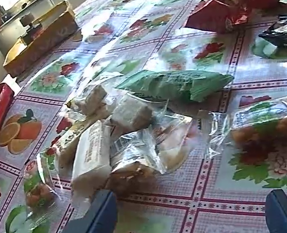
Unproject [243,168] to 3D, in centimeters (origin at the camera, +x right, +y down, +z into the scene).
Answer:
(7.2, 3.8, 18.1)

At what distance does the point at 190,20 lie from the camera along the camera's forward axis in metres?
0.322

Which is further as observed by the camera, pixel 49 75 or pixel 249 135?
pixel 49 75

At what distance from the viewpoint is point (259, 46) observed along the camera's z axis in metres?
0.277

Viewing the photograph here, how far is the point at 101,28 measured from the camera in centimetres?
51.8

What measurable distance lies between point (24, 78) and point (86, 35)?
5.85 inches

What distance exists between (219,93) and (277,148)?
0.090 meters

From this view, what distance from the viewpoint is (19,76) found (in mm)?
523

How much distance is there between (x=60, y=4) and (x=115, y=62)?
46.4 centimetres

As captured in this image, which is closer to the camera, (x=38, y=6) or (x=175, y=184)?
(x=175, y=184)

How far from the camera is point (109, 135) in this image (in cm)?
24.7

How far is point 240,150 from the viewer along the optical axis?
0.194m

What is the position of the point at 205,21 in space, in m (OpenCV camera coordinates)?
(0.075, -0.122, 0.318)

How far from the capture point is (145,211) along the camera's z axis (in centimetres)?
19.8

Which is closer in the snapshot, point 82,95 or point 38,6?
point 82,95

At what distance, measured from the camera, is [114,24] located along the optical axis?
51.9 centimetres

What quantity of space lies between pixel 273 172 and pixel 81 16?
588mm

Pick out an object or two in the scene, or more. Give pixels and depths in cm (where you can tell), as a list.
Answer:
- cream bar [90,151]: 21.6 cm
- clear puff pack [274,123]
- green pack [180,85]: 25.1 cm
